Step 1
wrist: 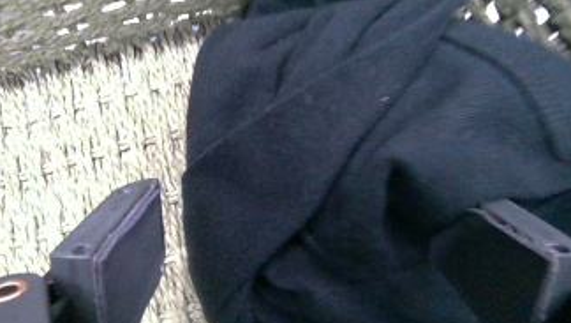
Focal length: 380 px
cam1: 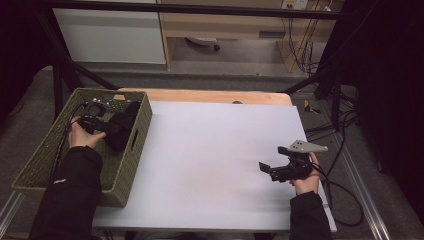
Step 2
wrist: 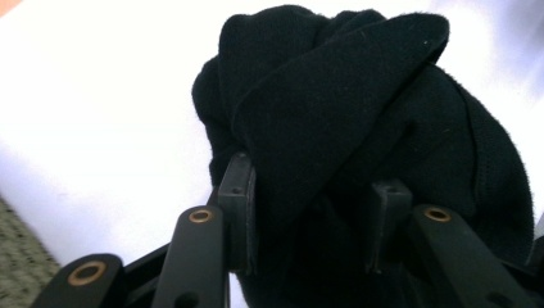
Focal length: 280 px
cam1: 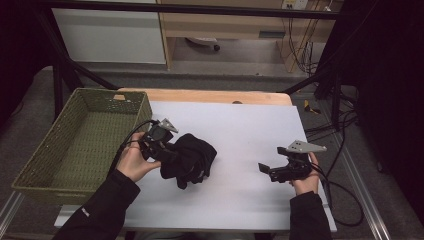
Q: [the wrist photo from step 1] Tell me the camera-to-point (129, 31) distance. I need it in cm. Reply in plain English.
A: 19.0 cm, roughly.
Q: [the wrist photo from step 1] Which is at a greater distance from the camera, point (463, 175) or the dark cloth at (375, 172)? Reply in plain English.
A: The dark cloth at (375, 172) lies farther out.
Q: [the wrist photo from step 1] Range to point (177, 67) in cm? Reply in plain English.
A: Roughly 19.2 cm from the viewpoint.
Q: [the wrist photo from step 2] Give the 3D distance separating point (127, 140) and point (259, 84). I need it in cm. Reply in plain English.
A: Best guess: 20.2 cm.
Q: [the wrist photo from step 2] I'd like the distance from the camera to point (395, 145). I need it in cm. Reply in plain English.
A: 8.0 cm, roughly.
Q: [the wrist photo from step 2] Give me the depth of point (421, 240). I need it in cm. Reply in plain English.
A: Close to 6.3 cm.
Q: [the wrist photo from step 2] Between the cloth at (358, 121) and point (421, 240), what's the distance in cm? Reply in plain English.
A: Around 3.3 cm.
